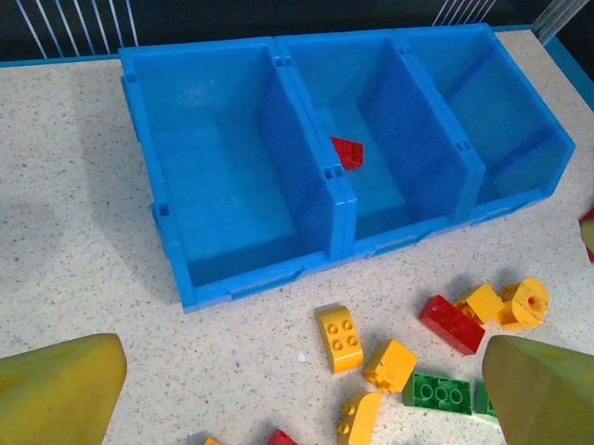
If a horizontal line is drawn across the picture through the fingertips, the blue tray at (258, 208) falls above it.
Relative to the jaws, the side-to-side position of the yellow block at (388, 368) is 8.3 cm right.
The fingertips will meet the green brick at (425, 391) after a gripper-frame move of 12.4 cm right, 24.1 cm down and 17.7 cm forward.
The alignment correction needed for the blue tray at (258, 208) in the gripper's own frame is 5.1 cm left and 10.2 cm down.
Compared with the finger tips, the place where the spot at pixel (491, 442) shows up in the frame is lower.
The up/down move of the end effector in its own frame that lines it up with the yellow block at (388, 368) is 20.8 cm down.
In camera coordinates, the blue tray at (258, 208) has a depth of 41.5 cm.
